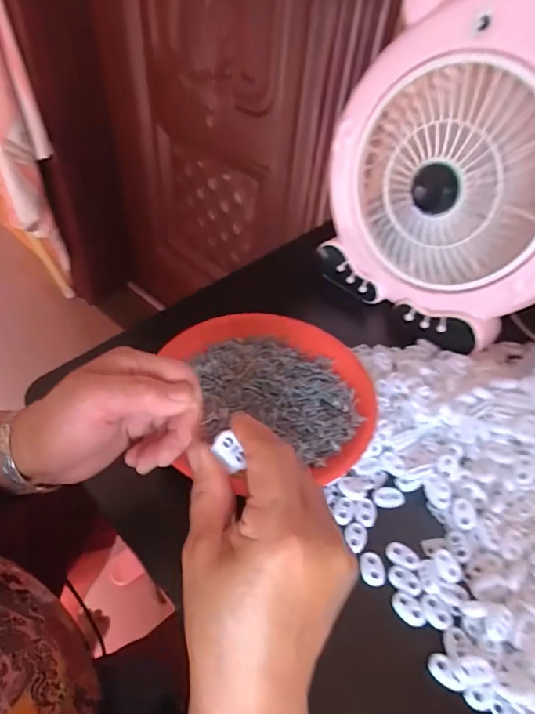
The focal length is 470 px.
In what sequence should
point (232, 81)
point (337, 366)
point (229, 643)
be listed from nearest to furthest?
point (229, 643) → point (337, 366) → point (232, 81)

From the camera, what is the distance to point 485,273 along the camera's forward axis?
0.449 metres

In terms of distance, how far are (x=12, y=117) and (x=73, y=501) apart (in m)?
1.029

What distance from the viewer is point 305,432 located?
0.402 metres

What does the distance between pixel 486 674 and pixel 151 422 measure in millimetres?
258

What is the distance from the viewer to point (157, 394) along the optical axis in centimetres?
25.5

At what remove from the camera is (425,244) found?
47.4cm

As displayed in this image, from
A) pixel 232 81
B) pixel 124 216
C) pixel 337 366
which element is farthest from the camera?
pixel 124 216

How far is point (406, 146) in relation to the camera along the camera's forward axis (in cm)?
45.1

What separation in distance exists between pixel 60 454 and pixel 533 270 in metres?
0.386

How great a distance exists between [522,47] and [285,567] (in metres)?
0.390

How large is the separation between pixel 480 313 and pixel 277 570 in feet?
1.166

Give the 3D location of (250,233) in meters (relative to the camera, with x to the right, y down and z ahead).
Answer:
(-0.068, -0.303, 1.256)

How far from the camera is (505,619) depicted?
1.009 feet

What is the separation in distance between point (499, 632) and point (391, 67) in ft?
1.422

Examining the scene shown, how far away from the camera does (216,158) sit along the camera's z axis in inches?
43.99

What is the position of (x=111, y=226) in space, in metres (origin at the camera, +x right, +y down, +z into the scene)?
(-0.569, -0.433, 1.627)

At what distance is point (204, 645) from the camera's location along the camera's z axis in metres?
0.193

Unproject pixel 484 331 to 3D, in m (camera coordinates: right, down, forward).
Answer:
(0.192, -0.017, 0.476)

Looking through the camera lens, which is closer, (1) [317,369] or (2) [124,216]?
(1) [317,369]

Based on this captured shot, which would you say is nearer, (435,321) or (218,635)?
(218,635)

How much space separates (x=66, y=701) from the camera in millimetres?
266

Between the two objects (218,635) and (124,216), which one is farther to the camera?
(124,216)
